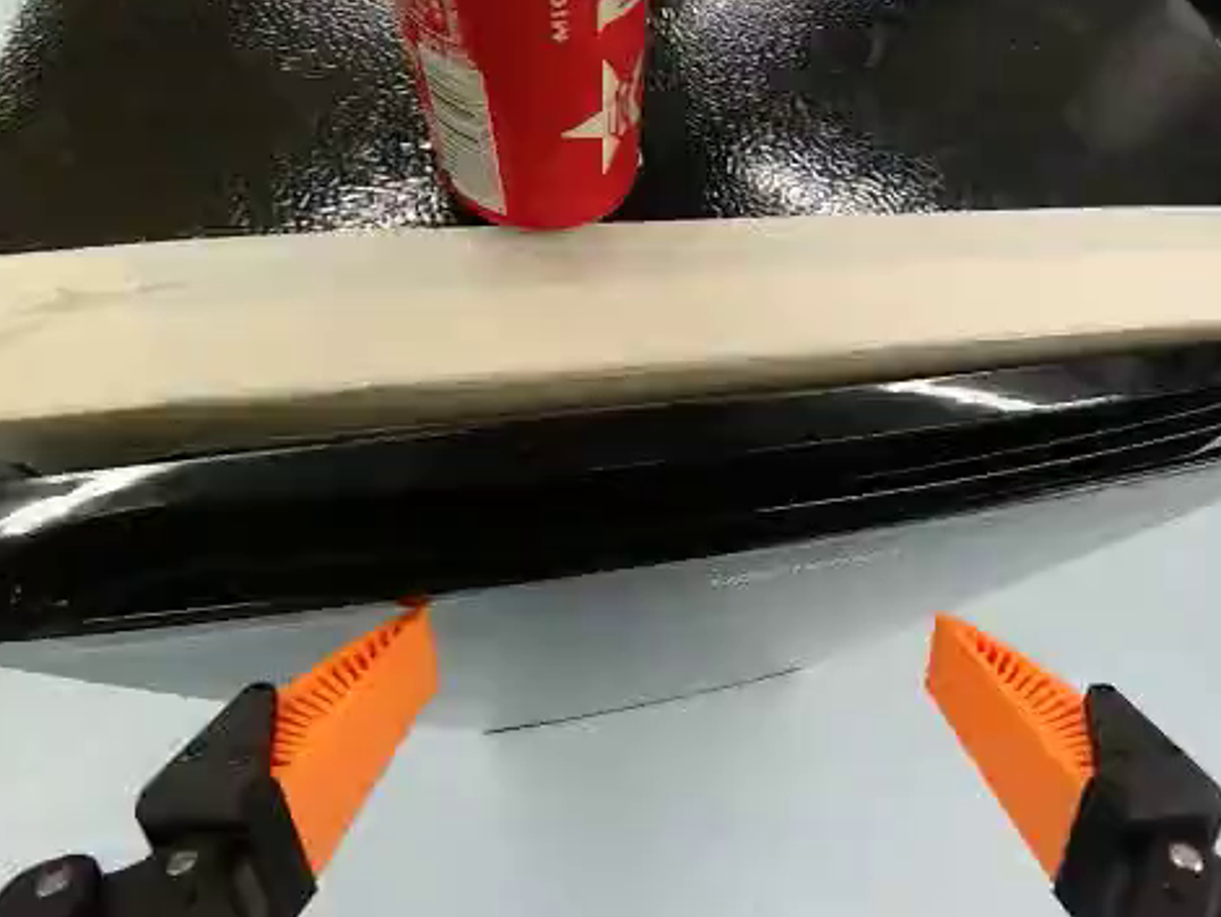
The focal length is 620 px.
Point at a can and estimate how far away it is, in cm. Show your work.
Pixel: (513, 37)
Endpoints: (403, 35), (645, 35)
Apparent size = 645 - 403 = 242 px
Actual size ≈ 5.5 cm
Depth = focal length * actual size / apparent size = 620 * 5.5 / 242 = 14.1 cm
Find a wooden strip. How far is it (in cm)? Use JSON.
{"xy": [611, 302], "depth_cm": 17.5}
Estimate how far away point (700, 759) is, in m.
0.863
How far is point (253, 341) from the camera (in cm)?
15.8
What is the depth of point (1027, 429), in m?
0.196
